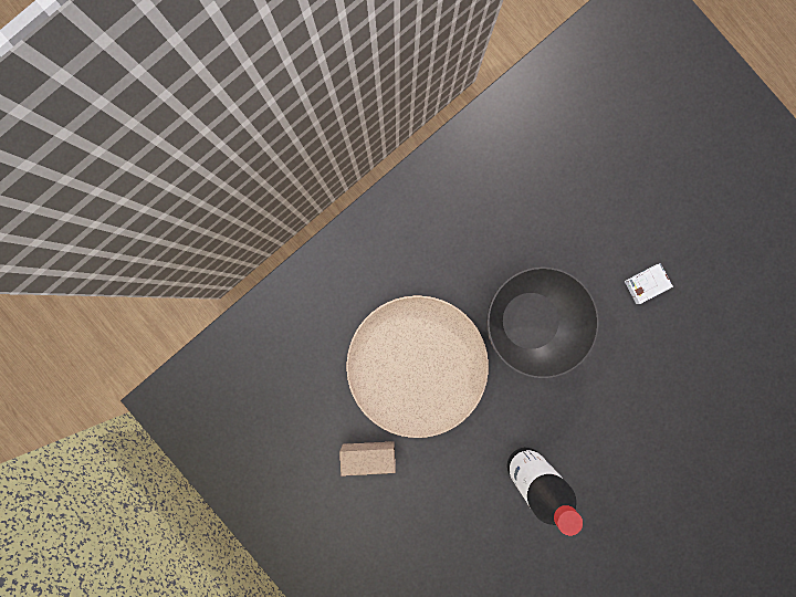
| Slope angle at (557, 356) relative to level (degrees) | 52° |
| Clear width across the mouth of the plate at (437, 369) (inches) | 8.6 inches |
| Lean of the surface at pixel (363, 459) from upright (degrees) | 90° |
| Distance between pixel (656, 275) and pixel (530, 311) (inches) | 8.3 inches |
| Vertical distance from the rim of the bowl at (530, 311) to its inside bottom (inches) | 2.3 inches |
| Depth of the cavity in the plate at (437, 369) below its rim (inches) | 0.9 inches |
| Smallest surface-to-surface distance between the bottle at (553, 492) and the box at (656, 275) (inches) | 11.5 inches |
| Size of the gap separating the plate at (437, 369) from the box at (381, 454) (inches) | 0.8 inches |
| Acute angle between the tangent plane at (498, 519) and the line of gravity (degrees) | 90° |
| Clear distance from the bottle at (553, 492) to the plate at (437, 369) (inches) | 4.0 inches |
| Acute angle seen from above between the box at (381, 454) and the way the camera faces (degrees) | 88° |
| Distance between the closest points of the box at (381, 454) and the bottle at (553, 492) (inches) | 7.2 inches |
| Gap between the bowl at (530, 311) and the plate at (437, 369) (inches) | 0.6 inches |
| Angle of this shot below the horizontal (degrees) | 89° |
